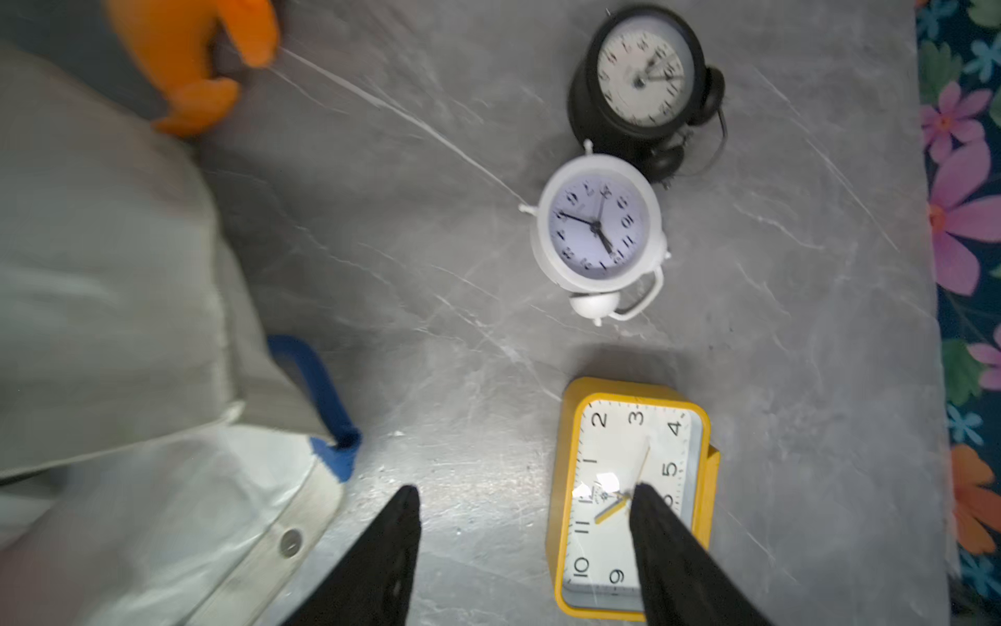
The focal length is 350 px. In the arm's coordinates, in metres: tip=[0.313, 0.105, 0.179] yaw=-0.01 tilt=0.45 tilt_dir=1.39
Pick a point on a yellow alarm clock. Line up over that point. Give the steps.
Yellow alarm clock: pixel (606, 445)
Going straight down, the gripper lands at: (498, 371)
Gap right in the image ≈ 0.070 m
Gap up in the image ≈ -0.038 m
Image right, in the arm's axes = (cos(yaw), sin(yaw)) = (cos(-0.01), sin(-0.01)) = (1.000, -0.010)
Image up, in the arm's axes = (-sin(yaw), cos(yaw)) = (0.010, 1.000)
Move = gap right * image right + gap up * image up = 0.070 * (1.000, -0.010) + (-0.038) * (0.010, 1.000) = (0.070, -0.039) m
Target = tip + move = (0.313, 0.105) + (0.070, -0.039) = (0.383, 0.066) m
Distance to move = sqrt(0.070^2 + (-0.039)^2) = 0.080 m
Lined up to begin with (within 0.02 m)? 0.080 >= 0.02, so no
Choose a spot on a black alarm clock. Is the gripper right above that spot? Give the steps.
Black alarm clock: pixel (646, 70)
Going straight down, the gripper lands at: (498, 371)
Gap right in the image ≈ 0.087 m
Gap up in the image ≈ 0.183 m
Image right, in the arm's axes = (cos(yaw), sin(yaw)) = (cos(-0.01), sin(-0.01)) = (1.000, -0.010)
Image up, in the arm's axes = (-sin(yaw), cos(yaw)) = (0.010, 1.000)
Move = gap right * image right + gap up * image up = 0.087 * (1.000, -0.010) + 0.183 * (0.010, 1.000) = (0.089, 0.182) m
Target = tip + move = (0.313, 0.105) + (0.089, 0.182) = (0.402, 0.287) m
Distance to move = sqrt(0.089^2 + 0.182^2) = 0.203 m
Lined up (within 0.02 m)? 0.203 >= 0.02, so no
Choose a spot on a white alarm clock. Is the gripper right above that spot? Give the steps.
White alarm clock: pixel (599, 229)
Going straight down, the gripper lands at: (498, 371)
Gap right in the image ≈ 0.064 m
Gap up in the image ≈ 0.095 m
Image right, in the arm's axes = (cos(yaw), sin(yaw)) = (cos(-0.01), sin(-0.01)) = (1.000, -0.010)
Image up, in the arm's axes = (-sin(yaw), cos(yaw)) = (0.010, 1.000)
Move = gap right * image right + gap up * image up = 0.064 * (1.000, -0.010) + 0.095 * (0.010, 1.000) = (0.065, 0.094) m
Target = tip + move = (0.313, 0.105) + (0.065, 0.094) = (0.378, 0.199) m
Distance to move = sqrt(0.065^2 + 0.094^2) = 0.114 m
Lined up (within 0.02 m)? 0.114 >= 0.02, so no
